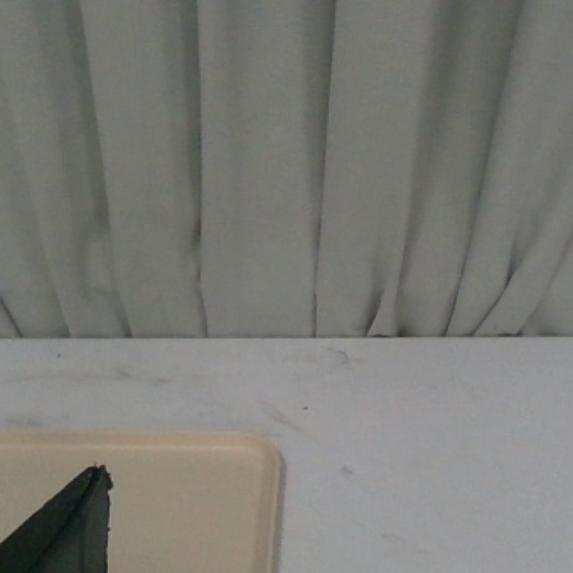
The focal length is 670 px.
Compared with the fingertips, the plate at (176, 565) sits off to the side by 85 millimetres to the left.
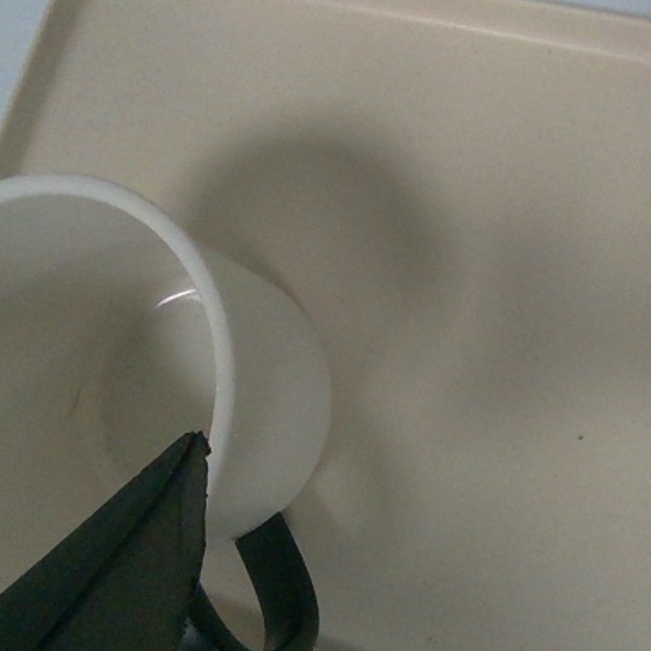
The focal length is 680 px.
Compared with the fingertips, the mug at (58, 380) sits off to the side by 118 millimetres to the left.
